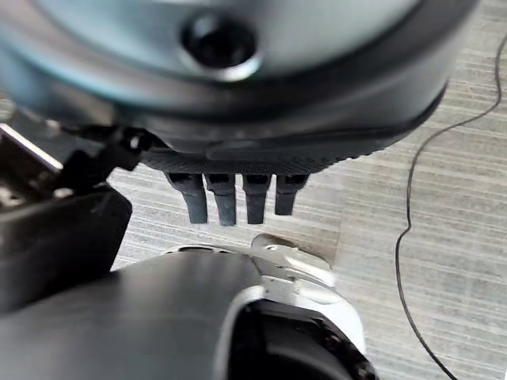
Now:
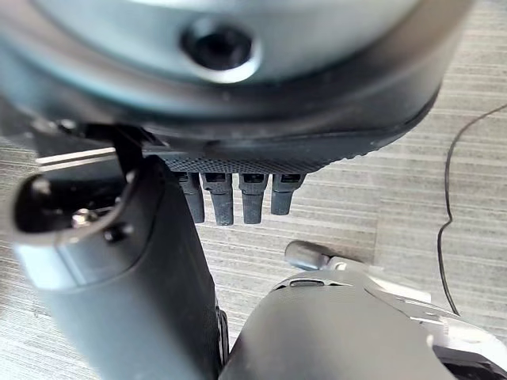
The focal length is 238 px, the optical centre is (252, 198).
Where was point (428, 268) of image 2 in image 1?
[384, 270]
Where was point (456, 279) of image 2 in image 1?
[410, 282]
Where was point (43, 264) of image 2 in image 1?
out of view
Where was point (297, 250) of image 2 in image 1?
[263, 243]
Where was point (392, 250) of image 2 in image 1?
[353, 250]
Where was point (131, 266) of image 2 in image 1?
out of view
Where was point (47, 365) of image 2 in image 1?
hidden
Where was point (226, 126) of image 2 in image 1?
on the gripper
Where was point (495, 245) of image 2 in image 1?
[449, 252]
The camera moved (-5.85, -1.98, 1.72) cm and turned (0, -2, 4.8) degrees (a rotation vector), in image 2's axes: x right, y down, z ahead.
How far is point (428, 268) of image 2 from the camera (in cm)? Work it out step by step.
Same point in image 1: (384, 270)
Lens distortion: small
Corrected for the turn = (384, 270) rotated by (0, 2, -4.8) degrees = (401, 260)
Disparity in x = 401 - 428 = -27 px
Pixels from centre = 401 - 252 = 149 px
Depth = (focal length * move right - pixels from centre * move ahead) / disparity = (238 * (-5.85) - 149 * 1.72) / (-27) = (-1392.3 - 256.28) / (-27) = -1648.58 / (-27) = 61.1 cm
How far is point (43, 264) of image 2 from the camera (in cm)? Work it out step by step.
Same point in image 1: out of view, so can't triangulate
Depth ≈ 4.1 cm
